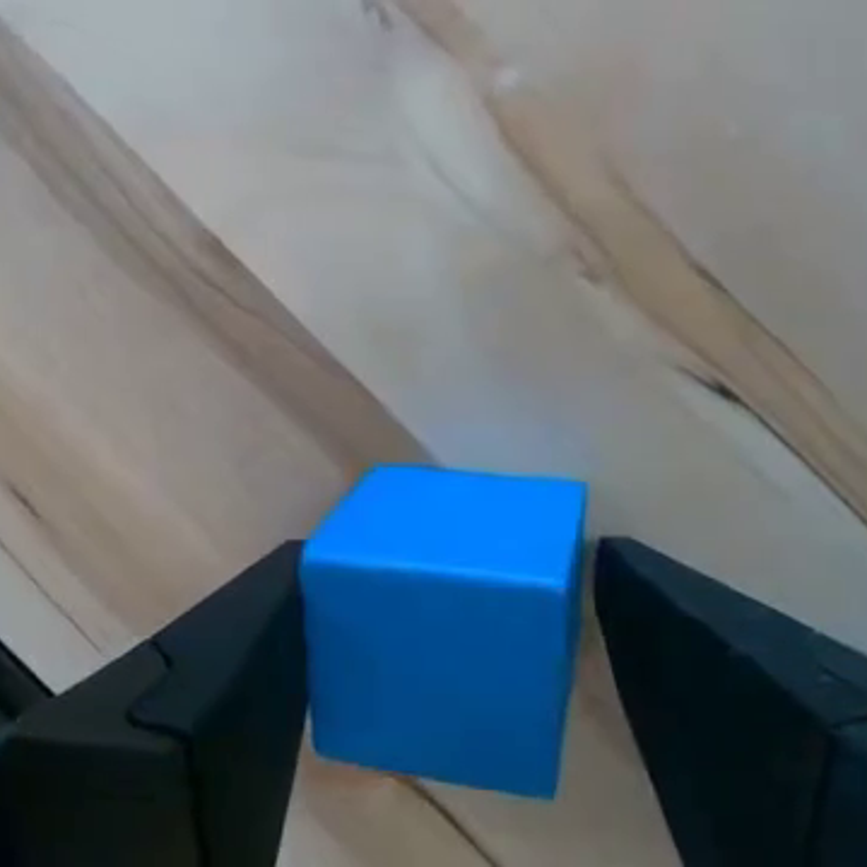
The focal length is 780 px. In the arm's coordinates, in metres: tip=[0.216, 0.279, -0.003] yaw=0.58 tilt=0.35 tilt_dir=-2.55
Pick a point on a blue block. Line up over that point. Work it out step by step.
Blue block: pixel (439, 574)
Going straight down, the gripper lands at: (474, 567)
Gap right in the picture ≈ 0.001 m
Gap up in the picture ≈ 0.011 m
Picture right, in the arm's axes = (cos(yaw), sin(yaw)) = (cos(0.58), sin(0.58)) = (0.836, 0.548)
Picture up, in the arm's axes = (-sin(yaw), cos(yaw)) = (-0.548, 0.836)
Move = gap right × picture right + gap up × picture up = 0.001 × (0.836, 0.548) + 0.011 × (-0.548, 0.836) = (-0.005, 0.010) m
New position = tip + move = (0.216, 0.279) + (-0.005, 0.010) = (0.211, 0.289) m
Distance to move = √((-0.005)² + 0.010²) = 0.011 m
Lined up already (within 0.02 m)? 0.011 < 0.02, so yes
